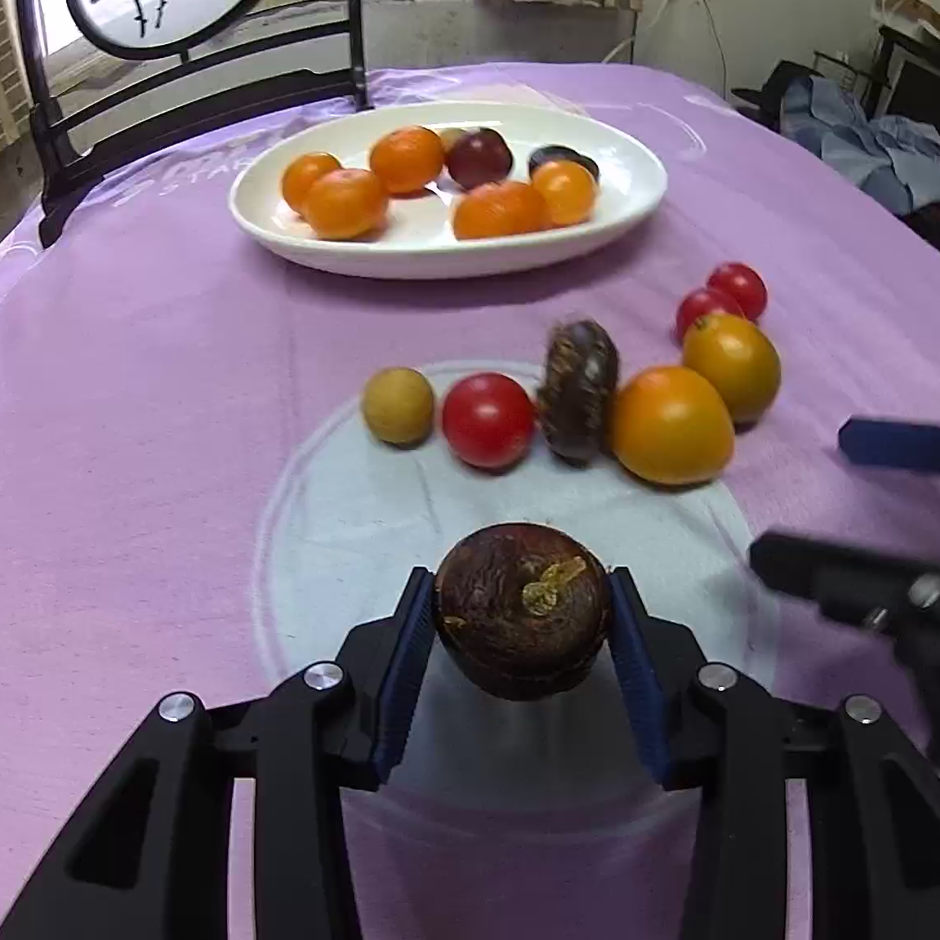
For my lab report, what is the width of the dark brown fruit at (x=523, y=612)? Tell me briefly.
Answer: In reality, the dark brown fruit at (x=523, y=612) is 3.7 cm wide.
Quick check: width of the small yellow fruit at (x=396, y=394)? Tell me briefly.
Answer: To fit around the small yellow fruit at (x=396, y=394), the fingers should spread 2.4 cm.
